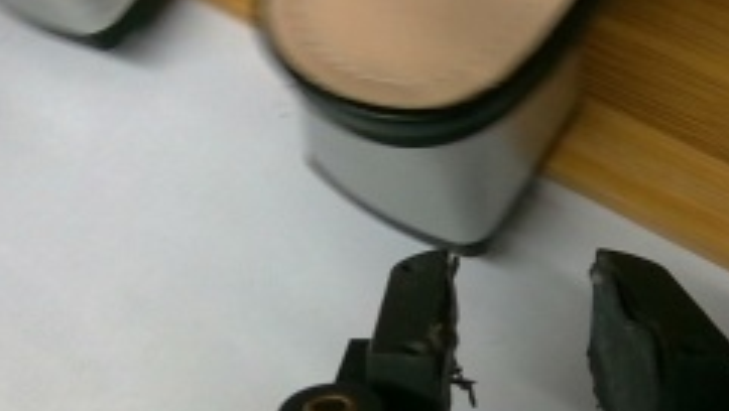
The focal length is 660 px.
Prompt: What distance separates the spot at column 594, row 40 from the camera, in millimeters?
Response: It's 170mm away.

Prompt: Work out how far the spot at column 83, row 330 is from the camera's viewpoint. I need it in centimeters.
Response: Close to 17.3cm.

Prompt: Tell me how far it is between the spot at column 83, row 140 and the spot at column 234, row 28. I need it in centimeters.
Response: I get 5.1cm.

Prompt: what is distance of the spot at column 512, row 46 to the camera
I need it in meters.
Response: About 0.107m.

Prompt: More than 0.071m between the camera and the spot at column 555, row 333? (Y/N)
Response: Y

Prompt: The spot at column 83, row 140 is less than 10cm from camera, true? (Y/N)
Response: N

